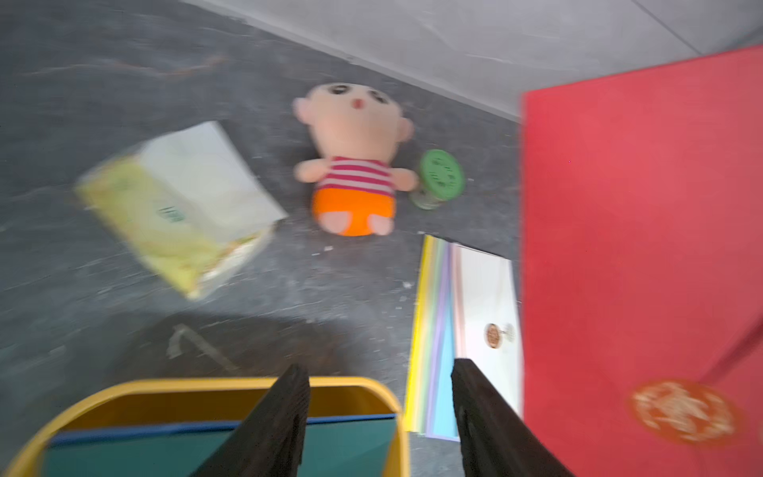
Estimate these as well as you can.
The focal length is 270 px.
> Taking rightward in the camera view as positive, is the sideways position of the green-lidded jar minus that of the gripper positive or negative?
Positive.
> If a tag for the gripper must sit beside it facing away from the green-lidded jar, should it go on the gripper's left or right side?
Left.
